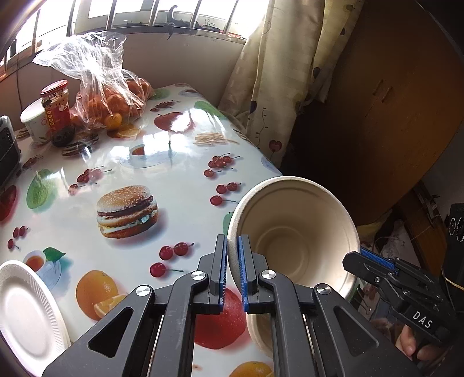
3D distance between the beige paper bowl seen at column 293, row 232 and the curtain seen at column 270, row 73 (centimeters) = 45.9
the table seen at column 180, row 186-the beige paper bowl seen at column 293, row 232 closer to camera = beige paper bowl
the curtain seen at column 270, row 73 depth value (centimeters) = 41.8
